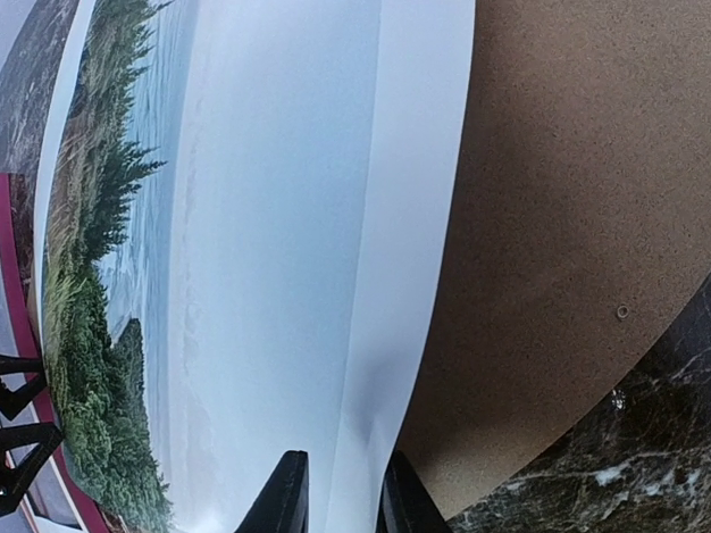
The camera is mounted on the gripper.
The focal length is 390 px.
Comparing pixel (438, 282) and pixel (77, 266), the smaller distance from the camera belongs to pixel (438, 282).
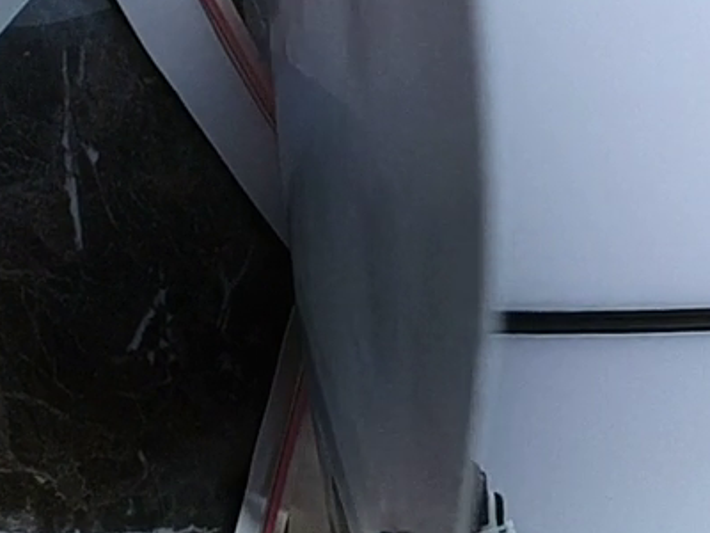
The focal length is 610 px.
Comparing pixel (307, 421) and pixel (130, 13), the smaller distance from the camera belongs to pixel (130, 13).
